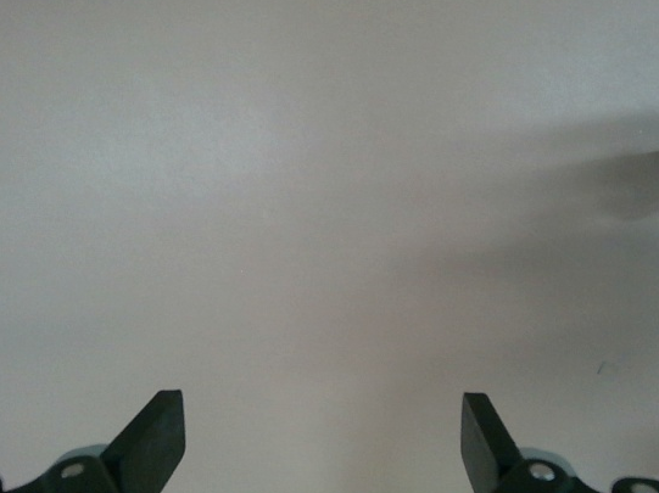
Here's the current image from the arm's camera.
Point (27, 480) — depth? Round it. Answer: Roughly 69 centimetres
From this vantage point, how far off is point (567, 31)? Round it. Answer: Roughly 55 centimetres
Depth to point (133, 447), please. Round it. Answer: Roughly 12 centimetres
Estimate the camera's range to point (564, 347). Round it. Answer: Roughly 61 centimetres
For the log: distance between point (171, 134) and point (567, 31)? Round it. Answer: Roughly 50 centimetres
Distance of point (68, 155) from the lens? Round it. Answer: Roughly 60 centimetres
